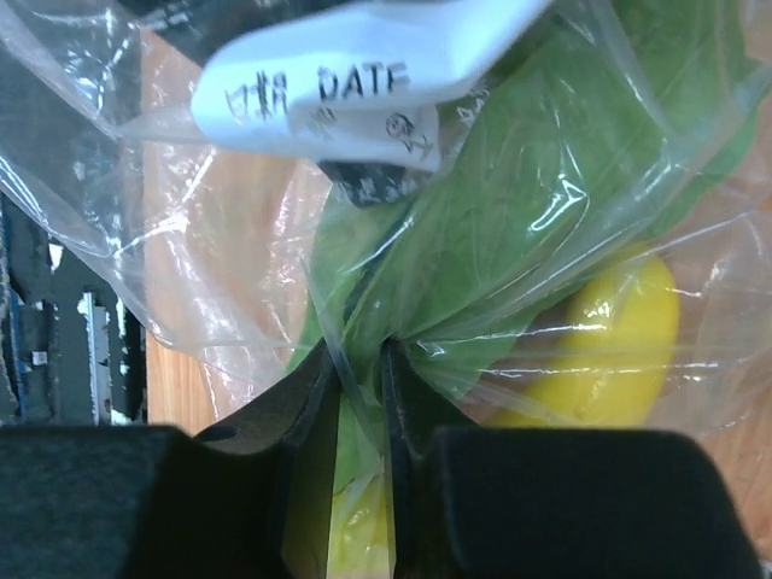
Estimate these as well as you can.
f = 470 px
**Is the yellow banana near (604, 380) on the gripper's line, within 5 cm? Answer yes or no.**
no

